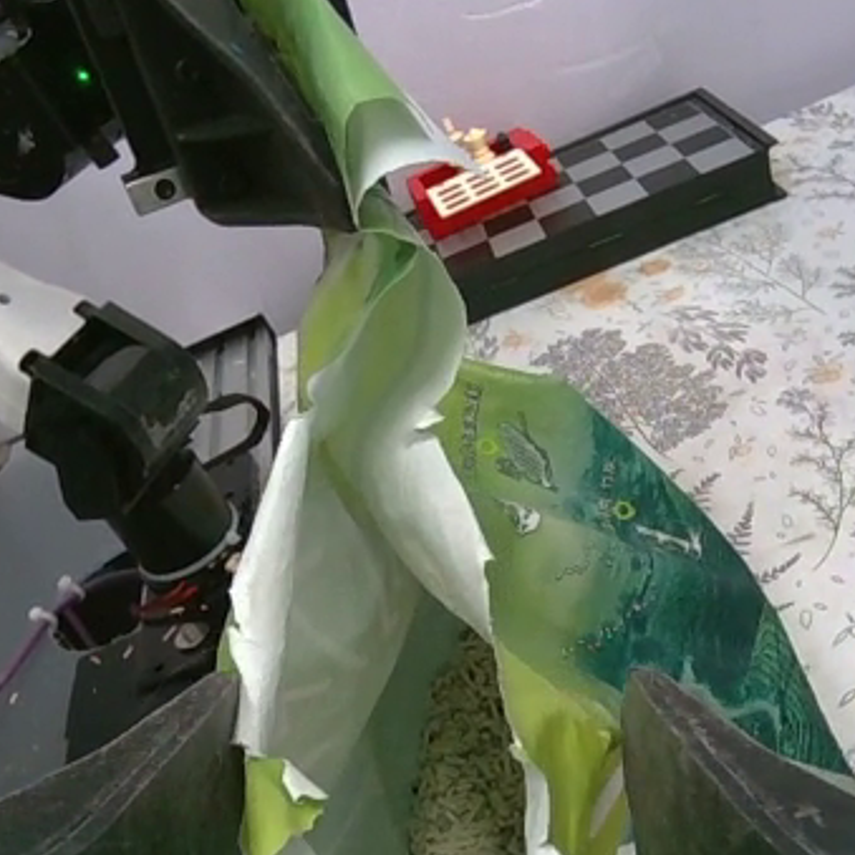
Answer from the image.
Along the gripper's pointing direction, the bag located at x=447, y=495 lies ahead of the fingertips by 3 centimetres.
